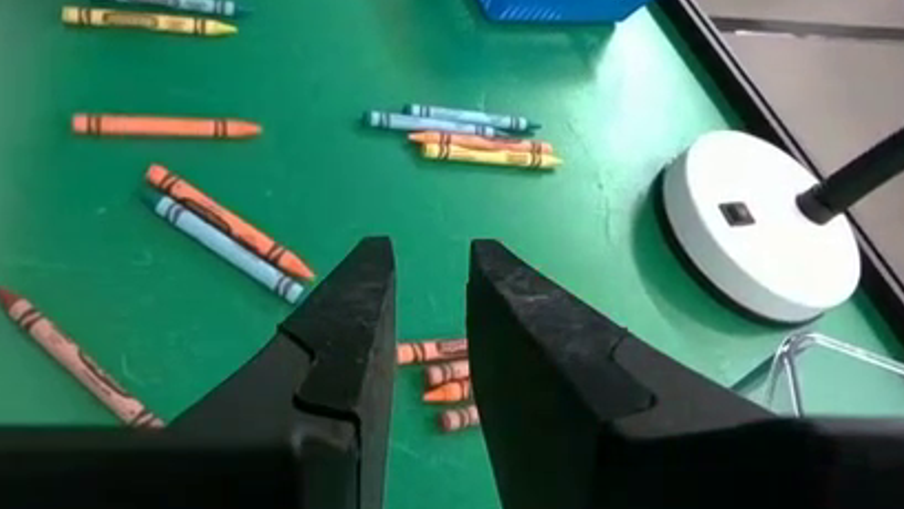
Sliding the brown crayon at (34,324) straight sideways out of the frame, which way is the shorter trip, right or left? Left.
From the camera's view, which side of the brown crayon, left or right, is nearer to the gripper? Right.
